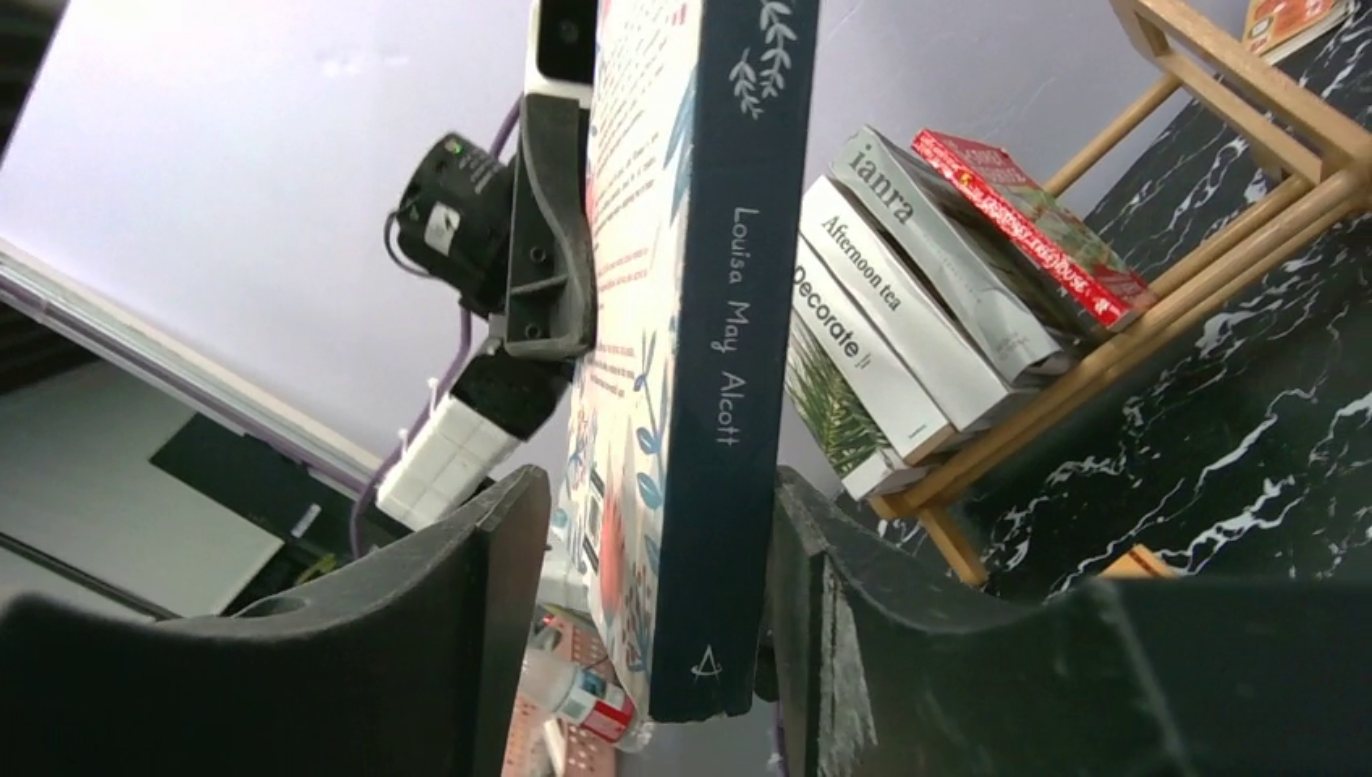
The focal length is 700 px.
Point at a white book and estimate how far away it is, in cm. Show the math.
Position in the image: (901, 408)
Opposite edges: (838, 367), (879, 336)
Size in pixels = √((879 - 838)² + (367 - 336)²) = 51 px
Real size ≈ 3.7 cm
Distance = focal length × real size / size in pixels = 700 × 3.7 / 51 = 50.8 cm
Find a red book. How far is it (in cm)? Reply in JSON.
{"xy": [1060, 243], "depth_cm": 46.2}
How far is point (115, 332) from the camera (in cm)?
76.1
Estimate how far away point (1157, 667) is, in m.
0.032
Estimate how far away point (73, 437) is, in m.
3.021
